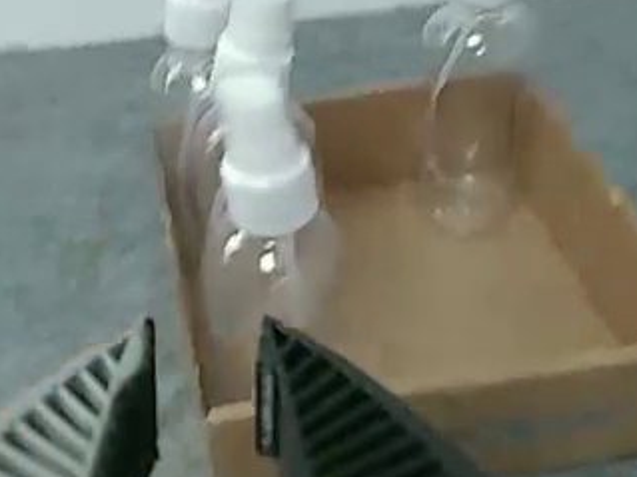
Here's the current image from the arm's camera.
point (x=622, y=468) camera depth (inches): 12
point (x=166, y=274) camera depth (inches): 15
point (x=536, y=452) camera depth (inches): 12
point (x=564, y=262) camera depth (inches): 15
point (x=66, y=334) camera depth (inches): 14
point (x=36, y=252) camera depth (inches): 16
